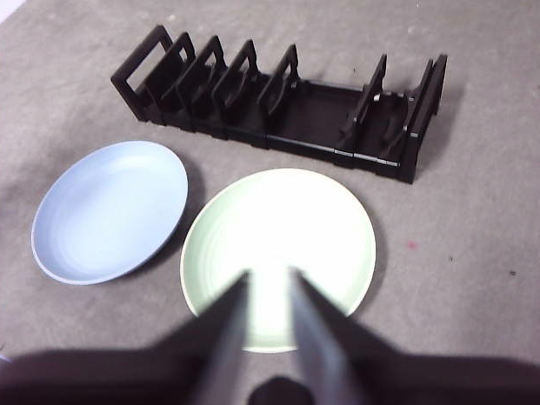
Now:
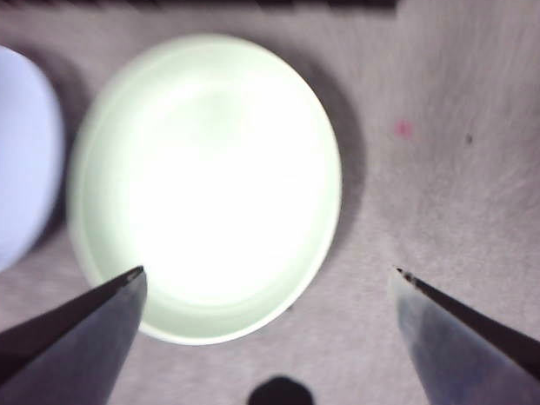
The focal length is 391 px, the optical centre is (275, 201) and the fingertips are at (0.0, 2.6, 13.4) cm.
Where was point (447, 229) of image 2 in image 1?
[435, 307]
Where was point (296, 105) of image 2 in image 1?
[349, 218]
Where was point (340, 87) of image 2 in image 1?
[376, 216]
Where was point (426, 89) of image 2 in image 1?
[427, 227]
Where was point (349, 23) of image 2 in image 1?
[385, 185]
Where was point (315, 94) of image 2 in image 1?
[366, 212]
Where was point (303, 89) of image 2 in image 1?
[356, 209]
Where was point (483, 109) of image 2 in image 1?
[459, 244]
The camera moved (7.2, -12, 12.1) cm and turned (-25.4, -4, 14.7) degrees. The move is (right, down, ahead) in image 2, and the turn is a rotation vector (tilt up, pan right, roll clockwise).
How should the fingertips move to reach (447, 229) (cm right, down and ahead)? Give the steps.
Match in image 1: (435, 307)
Lens distortion: small
Corrected for the turn = (435, 307) rotated by (25.4, 4, -14.7) degrees = (468, 83)
Shift in y = 83 - 229 = -146 px
Pixels from centre = 83 - 201 = -118 px
Depth = (focal length * move down - pixels from centre * move ahead) / shift = (391 * (-12) - (-118) * 12.1) / (-146) = (-4692 - (-1427.8)) / (-146) = -3264.2 / (-146) = 22.4 cm
Right of the camera = (x - centre x) * depth / focal length = (447 - 275) * 22.4 / 391 = 9.9 cm
Down from the camera = (y - centre y) * depth / focal length = (229 - 201) * 22.4 / 391 = 1.6 cm
Offset = (right, down, depth) - fingertips = (9.9, 1.6, 22.4) - (0.0, 2.6, 13.4) = (9.9, -1.0, 9.0) cm
Would closing now pinch that exact spot? no
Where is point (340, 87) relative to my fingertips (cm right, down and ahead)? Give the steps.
Match in image 1: (376, 216)
Lens distortion: small
Corrected for the turn = (376, 216) rotated by (25.4, 4, -14.7) degrees = (394, -1)
Shift in y = -1 - 87 = -88 px
Pixels from centre = -1 - 201 = -202 px
Depth = (focal length * move down - pixels from centre * move ahead) / shift = (391 * (-12) - (-202) * 12.1) / (-88) = (-4692 - (-2444.2)) / (-88) = -2247.8 / (-88) = 25.5 cm
Right of the camera = (x - centre x) * depth / focal length = (340 - 275) * 25.5 / 391 = 4.2 cm
Down from the camera = (y - centre y) * depth / focal length = (87 - 201) * 25.5 / 391 = -7.4 cm
Offset = (right, down, depth) - fingertips = (4.2, -7.4, 25.5) - (0.0, 2.6, 13.4) = (4.2, -10.0, 12.1) cm
Would closing now pinch that exact spot? no
